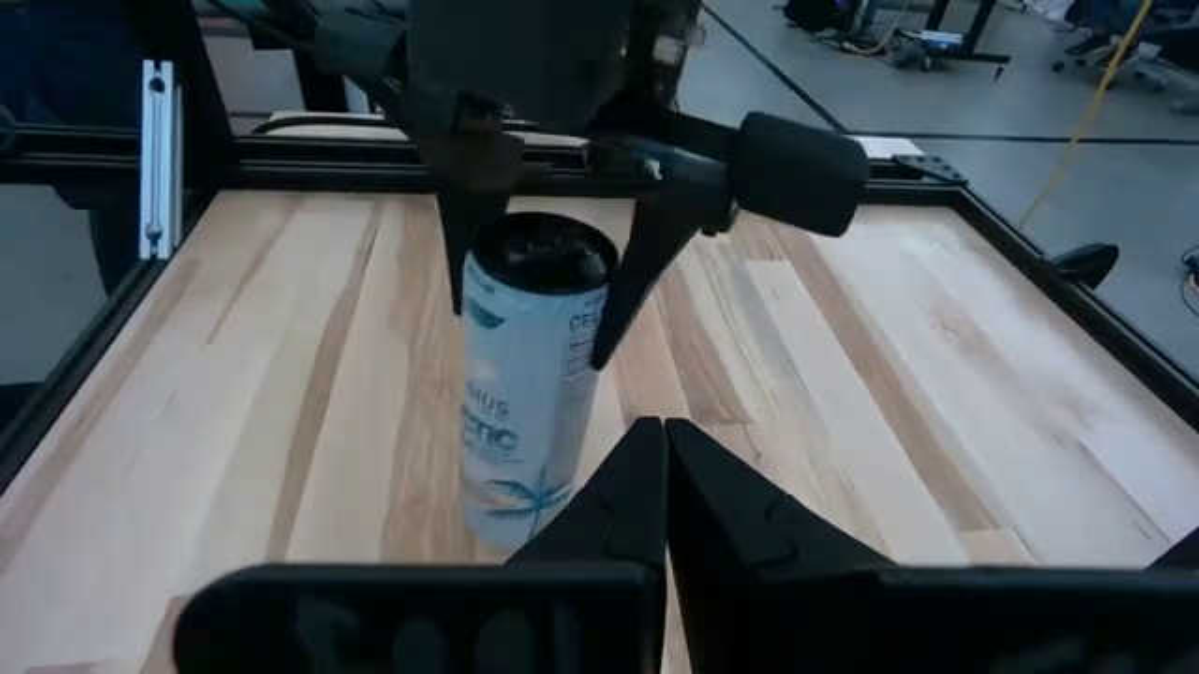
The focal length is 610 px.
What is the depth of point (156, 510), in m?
0.304
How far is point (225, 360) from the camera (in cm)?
38.6
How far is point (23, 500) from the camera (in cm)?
30.0
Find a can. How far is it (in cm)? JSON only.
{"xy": [538, 268], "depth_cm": 20.8}
